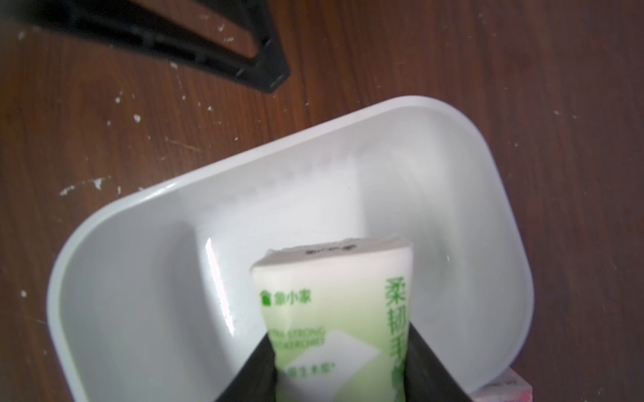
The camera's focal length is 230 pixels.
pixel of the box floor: <231, 268>
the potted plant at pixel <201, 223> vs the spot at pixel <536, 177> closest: Not in the image.
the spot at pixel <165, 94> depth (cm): 17.8
